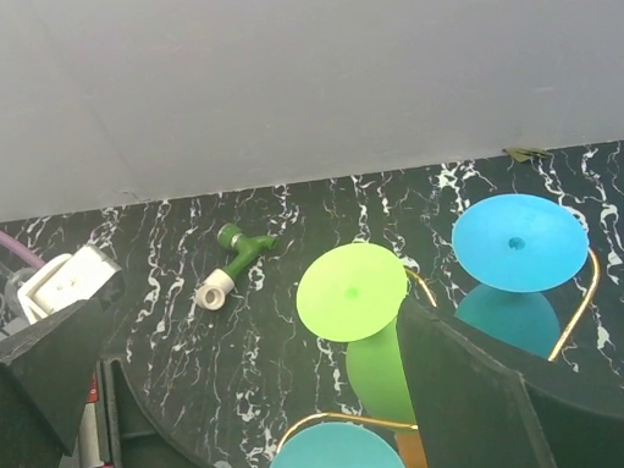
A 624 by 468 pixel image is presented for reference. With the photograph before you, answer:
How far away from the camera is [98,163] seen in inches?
34.04

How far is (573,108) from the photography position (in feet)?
2.49

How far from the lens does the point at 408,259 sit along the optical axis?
746 millimetres

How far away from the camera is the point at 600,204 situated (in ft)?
2.42

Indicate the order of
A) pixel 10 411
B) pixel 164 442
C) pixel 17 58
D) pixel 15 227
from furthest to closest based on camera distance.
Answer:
pixel 15 227 → pixel 17 58 → pixel 164 442 → pixel 10 411

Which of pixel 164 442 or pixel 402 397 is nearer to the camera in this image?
pixel 164 442

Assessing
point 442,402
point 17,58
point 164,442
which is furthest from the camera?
point 17,58

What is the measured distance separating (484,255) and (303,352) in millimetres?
400

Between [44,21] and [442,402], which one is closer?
[442,402]

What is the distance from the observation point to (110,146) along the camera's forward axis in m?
0.83

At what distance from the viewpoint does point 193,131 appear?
0.81m

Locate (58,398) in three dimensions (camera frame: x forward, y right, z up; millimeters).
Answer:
(111, -56, -37)

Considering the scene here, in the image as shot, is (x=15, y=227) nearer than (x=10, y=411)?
No

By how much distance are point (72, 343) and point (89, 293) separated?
13.7cm

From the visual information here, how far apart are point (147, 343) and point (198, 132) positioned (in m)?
0.33

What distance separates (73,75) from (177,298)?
35.9cm

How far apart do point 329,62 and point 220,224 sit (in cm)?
31.1

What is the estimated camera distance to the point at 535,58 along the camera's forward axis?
701mm

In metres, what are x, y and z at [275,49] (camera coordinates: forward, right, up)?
(0.696, -0.050, 0.241)

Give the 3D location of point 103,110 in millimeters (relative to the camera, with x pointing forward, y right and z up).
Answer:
(779, -318, 188)

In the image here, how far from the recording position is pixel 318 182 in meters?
0.87

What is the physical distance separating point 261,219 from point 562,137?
455 millimetres

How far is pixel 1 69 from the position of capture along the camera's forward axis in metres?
0.72
